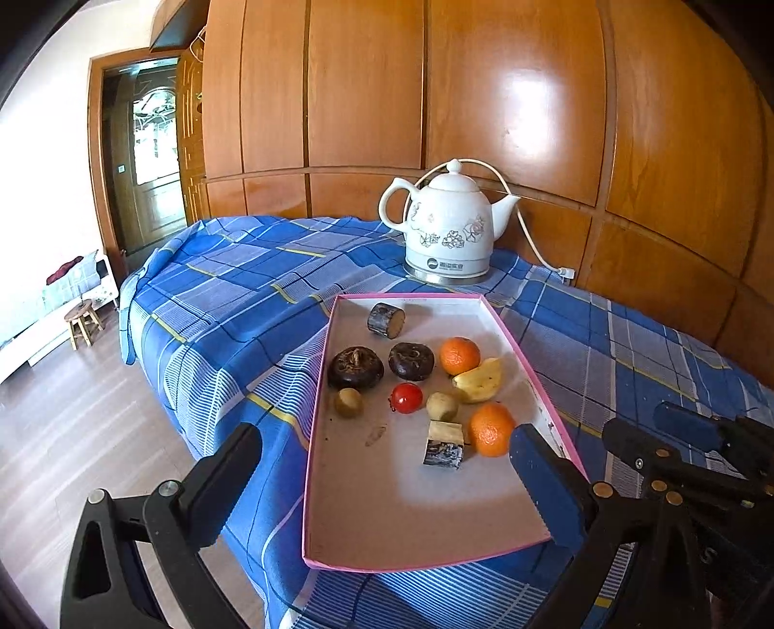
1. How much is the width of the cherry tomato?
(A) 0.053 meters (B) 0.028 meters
B
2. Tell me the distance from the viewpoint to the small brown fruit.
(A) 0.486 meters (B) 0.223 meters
B
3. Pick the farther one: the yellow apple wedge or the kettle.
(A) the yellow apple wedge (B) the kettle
B
